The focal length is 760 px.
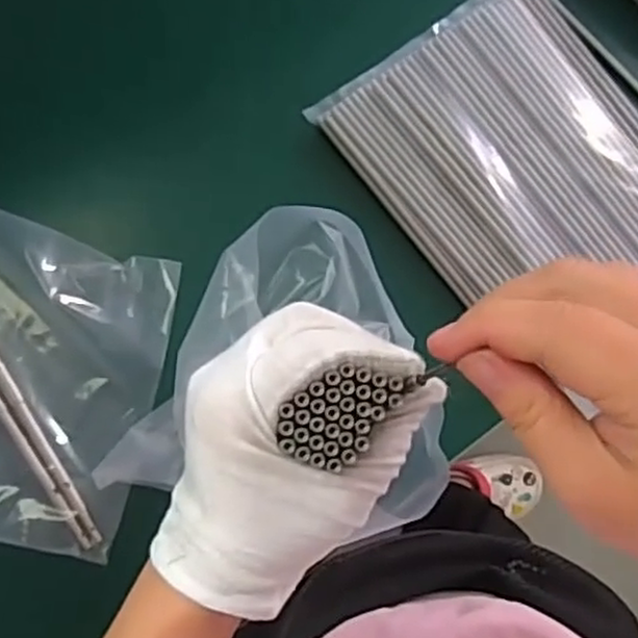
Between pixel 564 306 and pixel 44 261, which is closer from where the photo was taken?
pixel 564 306

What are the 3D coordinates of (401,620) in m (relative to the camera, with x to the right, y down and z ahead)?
(0.044, 0.162, 0.403)

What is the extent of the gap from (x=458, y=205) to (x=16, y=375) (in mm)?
319

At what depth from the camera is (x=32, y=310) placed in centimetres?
49.6

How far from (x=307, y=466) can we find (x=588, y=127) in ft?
1.330

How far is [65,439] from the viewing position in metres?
0.485

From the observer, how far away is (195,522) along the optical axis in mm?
279

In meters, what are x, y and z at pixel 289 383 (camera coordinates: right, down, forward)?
(-0.010, 0.022, 0.259)

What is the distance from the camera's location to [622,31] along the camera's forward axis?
22.93 inches

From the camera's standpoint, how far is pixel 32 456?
47.5 cm

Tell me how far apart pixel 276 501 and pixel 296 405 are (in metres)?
0.034

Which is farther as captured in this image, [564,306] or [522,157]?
[522,157]

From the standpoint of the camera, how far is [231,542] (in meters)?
0.272

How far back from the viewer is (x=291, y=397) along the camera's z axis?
26.2 cm

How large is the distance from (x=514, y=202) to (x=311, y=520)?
1.124 ft

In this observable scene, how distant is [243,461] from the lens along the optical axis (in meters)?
0.261

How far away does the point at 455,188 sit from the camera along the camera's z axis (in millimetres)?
537

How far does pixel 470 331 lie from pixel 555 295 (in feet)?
0.088

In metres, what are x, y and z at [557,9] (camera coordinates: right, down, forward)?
(0.180, -0.233, 0.565)

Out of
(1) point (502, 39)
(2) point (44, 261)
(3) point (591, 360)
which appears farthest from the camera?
(1) point (502, 39)

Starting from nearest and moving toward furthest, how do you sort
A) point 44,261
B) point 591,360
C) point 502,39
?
1. point 591,360
2. point 44,261
3. point 502,39

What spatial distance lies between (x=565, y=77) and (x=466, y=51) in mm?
78
